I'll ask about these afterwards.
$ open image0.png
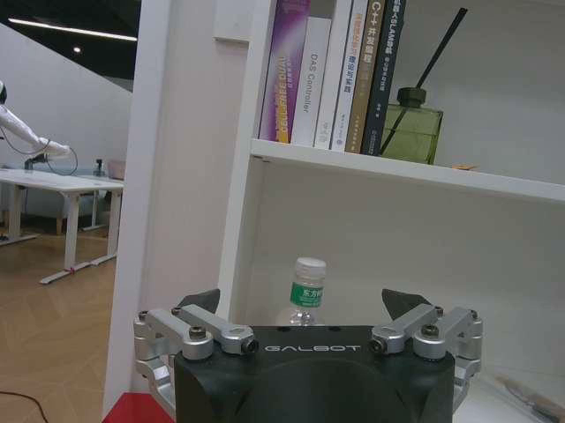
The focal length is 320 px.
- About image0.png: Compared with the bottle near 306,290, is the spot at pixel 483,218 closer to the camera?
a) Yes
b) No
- b
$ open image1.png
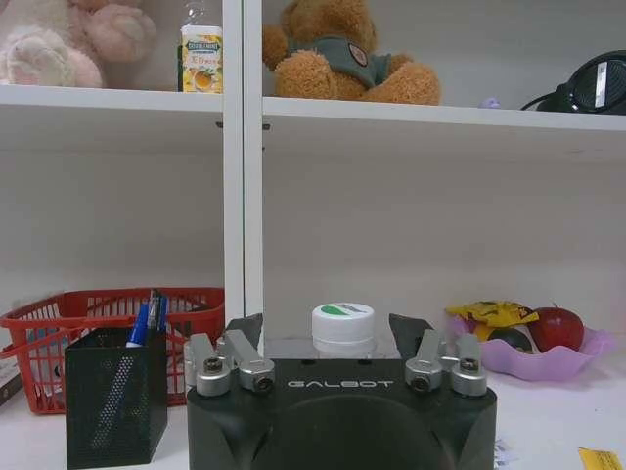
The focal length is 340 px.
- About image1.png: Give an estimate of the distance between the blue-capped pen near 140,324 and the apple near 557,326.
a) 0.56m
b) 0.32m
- a
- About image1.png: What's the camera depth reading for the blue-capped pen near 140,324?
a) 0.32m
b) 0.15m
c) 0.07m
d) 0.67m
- a
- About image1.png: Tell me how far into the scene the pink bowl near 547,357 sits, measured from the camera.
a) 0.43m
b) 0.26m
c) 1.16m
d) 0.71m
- a
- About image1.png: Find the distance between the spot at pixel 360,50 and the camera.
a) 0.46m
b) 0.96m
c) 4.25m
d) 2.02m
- a
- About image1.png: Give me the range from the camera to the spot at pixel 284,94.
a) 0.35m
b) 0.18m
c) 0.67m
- a
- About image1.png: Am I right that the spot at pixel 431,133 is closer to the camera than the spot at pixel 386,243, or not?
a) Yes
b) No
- a
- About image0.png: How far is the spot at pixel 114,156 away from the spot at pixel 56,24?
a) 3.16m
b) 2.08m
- b
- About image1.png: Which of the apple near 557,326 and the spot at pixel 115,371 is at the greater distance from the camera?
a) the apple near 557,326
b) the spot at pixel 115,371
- a
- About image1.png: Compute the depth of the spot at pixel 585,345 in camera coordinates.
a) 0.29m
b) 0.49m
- b
